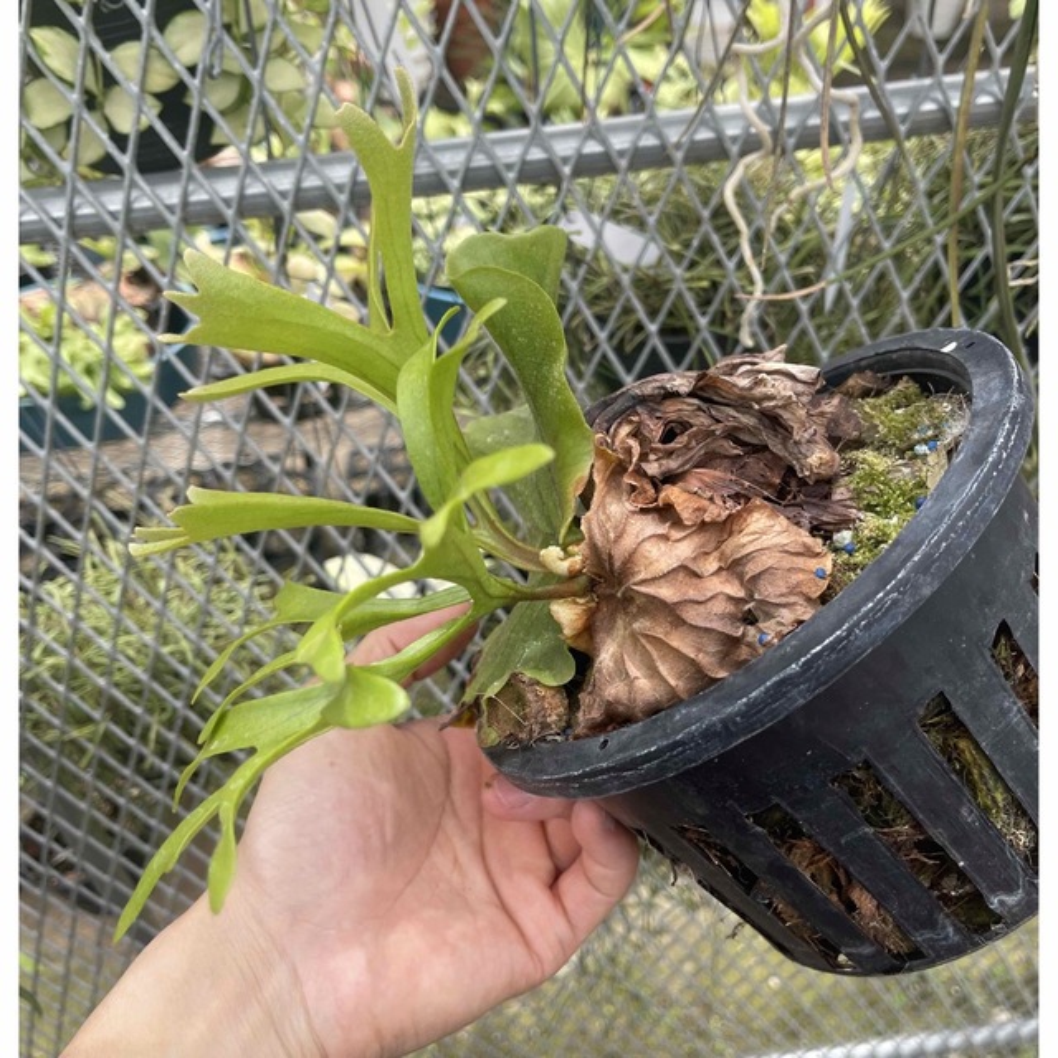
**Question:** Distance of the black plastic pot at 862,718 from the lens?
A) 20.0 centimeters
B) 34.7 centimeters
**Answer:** B)

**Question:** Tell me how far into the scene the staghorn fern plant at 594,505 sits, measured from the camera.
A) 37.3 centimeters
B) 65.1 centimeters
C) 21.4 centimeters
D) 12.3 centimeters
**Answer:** A)

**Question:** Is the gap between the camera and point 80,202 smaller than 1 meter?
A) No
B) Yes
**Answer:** B)

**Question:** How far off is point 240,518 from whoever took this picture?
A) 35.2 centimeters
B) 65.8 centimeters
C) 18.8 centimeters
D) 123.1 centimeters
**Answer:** A)

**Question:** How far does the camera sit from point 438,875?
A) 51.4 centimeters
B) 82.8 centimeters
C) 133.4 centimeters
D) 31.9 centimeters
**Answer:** A)

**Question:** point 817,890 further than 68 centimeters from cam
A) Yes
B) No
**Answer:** B)

